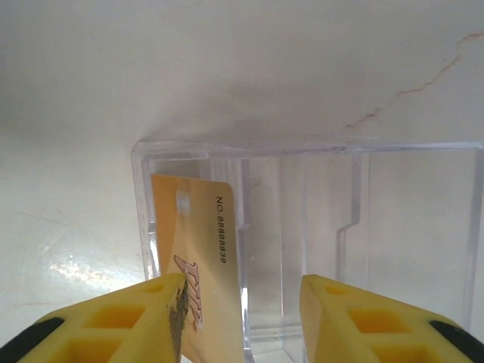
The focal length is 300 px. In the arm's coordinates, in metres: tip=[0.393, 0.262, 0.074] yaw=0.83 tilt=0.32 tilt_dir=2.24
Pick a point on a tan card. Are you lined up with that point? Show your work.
Tan card: at (193, 208)
Spot straight below the gripper: (242, 271)
Offset right in the image ≈ -0.017 m
Offset up in the image ≈ 0.021 m
Image right, in the arm's axes = (cos(yaw), sin(yaw)) = (cos(0.83), sin(0.83)) = (0.675, 0.738)
Image up, in the arm's axes = (-sin(yaw), cos(yaw)) = (-0.738, 0.675)
Move = offset right × image right + offset up × image up = -0.017 × (0.675, 0.738) + 0.021 × (-0.738, 0.675) = (-0.027, 0.002) m
Target = tip + move = (0.393, 0.262) + (-0.027, 0.002) = (0.366, 0.264) m
Length of the move = √((-0.027)² + 0.002²) = 0.027 m
Lined up (within 0.02 m)? 0.027 ≥ 0.02, so no
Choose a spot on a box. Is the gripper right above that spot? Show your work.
Box: at (379, 217)
Spot straight below the gripper: (242, 271)
Offset right in the image ≈ 0.072 m
Offset up in the image ≈ 0.007 m
Image right, in the arm's axes = (cos(yaw), sin(yaw)) = (cos(0.83), sin(0.83)) = (0.675, 0.738)
Image up, in the arm's axes = (-sin(yaw), cos(yaw)) = (-0.738, 0.675)
Move = offset right × image right + offset up × image up = 0.072 × (0.675, 0.738) + 0.007 × (-0.738, 0.675) = (0.043, 0.058) m
Target = tip + move = (0.393, 0.262) + (0.043, 0.058) = (0.436, 0.320) m
Length of the move = √(0.043² + 0.058²) = 0.072 m
Lined up (within 0.02 m)? 0.072 ≥ 0.02, so no
